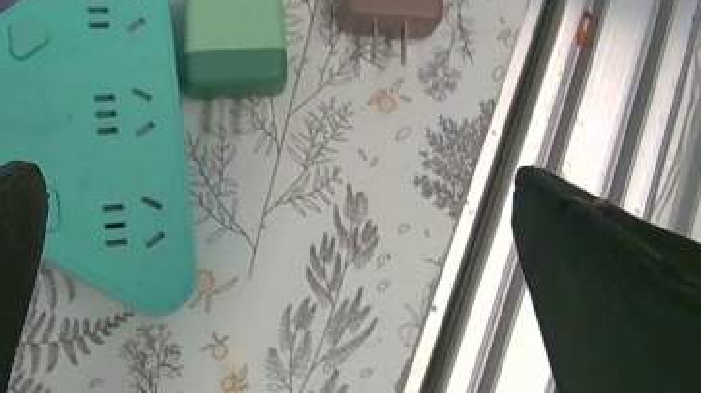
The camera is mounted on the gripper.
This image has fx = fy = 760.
**With a barrier placed midway between the green plug and the teal triangular socket, which side of it in the image, right or left, would the arm reach to grab the green plug?
(a) right
(b) left**
a

**If the arm reached for the image centre instead of the green plug, which way would it need to shift to reach the green plug, left or right?
(a) right
(b) left**
b

**Relative to the teal triangular socket, is steering to the left a move away from or toward it?
(a) toward
(b) away from**
a

**If y increases upward from the bottom of the image, is the y of the teal triangular socket minus the y of the green plug negative or positive?
(a) positive
(b) negative**
b

